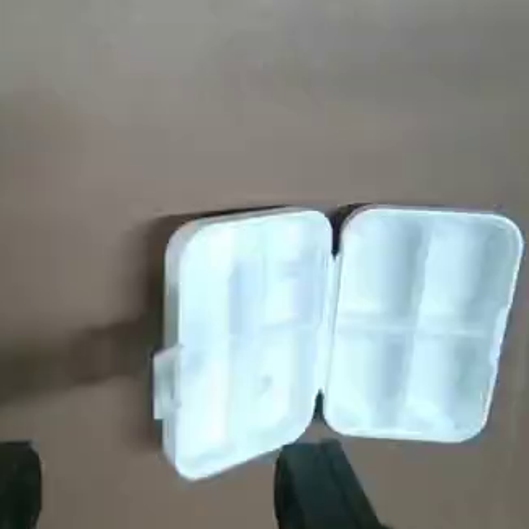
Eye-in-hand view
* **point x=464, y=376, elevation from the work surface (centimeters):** 2.9
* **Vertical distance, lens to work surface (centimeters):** 24.4
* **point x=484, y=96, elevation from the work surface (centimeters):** 0.0
